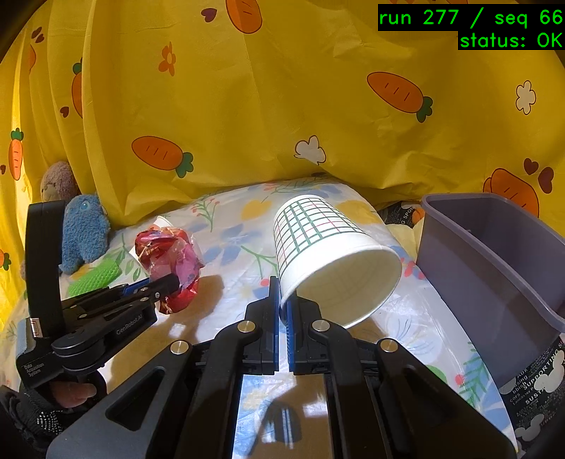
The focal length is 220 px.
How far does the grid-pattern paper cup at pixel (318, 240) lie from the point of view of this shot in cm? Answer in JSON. {"answer_cm": 10.6}
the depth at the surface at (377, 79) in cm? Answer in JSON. {"answer_cm": 34.2}
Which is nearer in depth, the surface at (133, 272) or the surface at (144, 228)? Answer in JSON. {"answer": "surface at (133, 272)"}
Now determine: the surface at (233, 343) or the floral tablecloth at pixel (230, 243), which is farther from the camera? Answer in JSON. {"answer": "floral tablecloth at pixel (230, 243)"}
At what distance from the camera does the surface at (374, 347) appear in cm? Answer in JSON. {"answer_cm": 6.8}
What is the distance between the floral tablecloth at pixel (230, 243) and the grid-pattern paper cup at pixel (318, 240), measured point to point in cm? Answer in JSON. {"answer_cm": 25.5}
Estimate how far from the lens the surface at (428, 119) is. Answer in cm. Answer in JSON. {"answer_cm": 36.7}
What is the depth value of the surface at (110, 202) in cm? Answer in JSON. {"answer_cm": 38.8}
